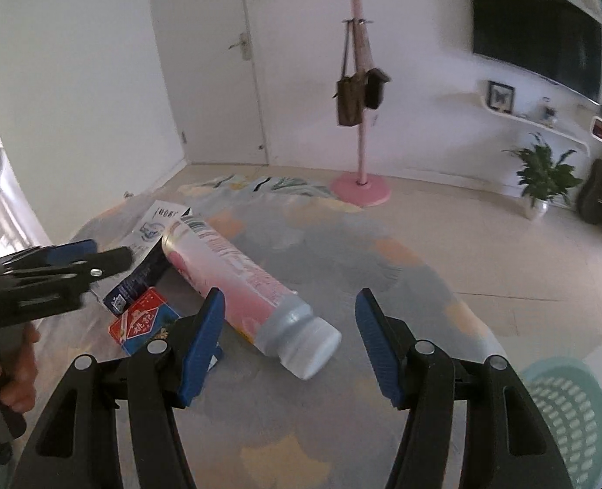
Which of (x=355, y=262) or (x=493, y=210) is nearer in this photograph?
(x=355, y=262)

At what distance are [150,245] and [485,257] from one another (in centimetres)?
136.5

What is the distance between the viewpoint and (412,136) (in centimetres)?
142.5

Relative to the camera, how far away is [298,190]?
329mm

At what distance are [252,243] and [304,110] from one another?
1.50 metres

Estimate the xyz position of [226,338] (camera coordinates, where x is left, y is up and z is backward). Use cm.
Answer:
(5.7, -7.3, -19.2)

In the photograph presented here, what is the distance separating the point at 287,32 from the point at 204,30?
0.59 metres

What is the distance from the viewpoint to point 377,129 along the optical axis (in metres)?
1.47

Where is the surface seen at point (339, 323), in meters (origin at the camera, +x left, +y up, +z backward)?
(-0.029, -0.060, -0.196)

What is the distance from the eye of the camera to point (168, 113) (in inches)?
67.65

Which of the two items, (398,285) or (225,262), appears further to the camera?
(398,285)

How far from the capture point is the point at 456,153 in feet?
4.54

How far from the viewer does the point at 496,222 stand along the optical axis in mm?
1246

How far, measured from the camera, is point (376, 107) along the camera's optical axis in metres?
1.18

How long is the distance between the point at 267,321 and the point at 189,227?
0.11 m

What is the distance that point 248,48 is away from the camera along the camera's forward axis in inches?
51.38

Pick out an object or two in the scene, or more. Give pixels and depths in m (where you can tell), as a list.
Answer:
- pink bottle [245,291]: 0.171 m
- green basket [572,422]

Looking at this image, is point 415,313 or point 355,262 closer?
point 415,313
